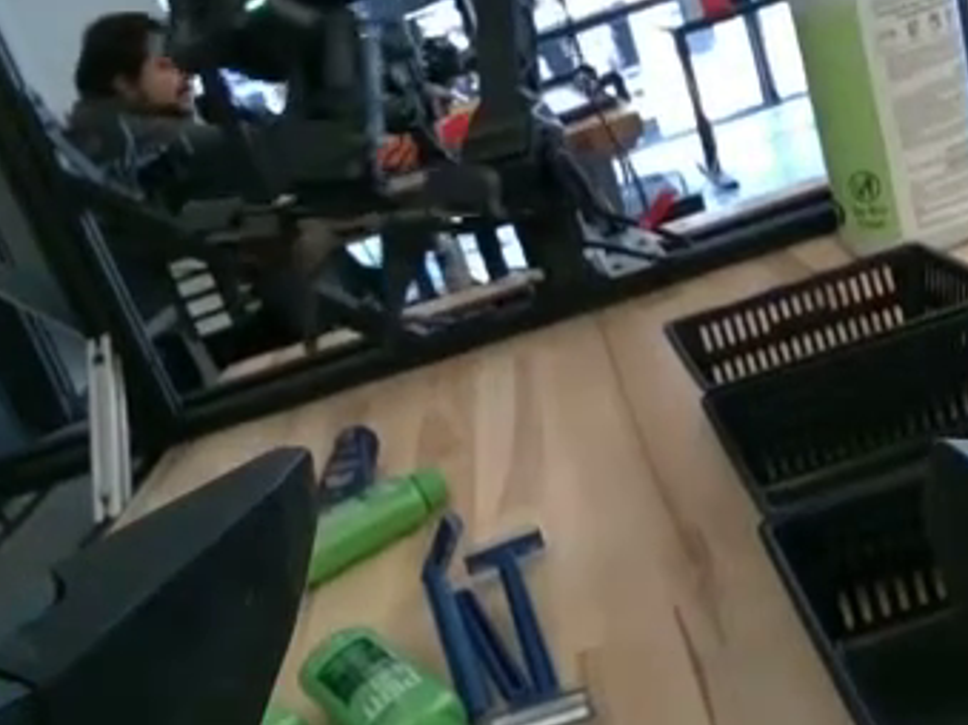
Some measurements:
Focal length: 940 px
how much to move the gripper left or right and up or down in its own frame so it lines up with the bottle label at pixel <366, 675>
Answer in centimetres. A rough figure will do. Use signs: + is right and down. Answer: [-8, 19]
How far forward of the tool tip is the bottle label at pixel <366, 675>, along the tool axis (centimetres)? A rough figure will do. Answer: 19
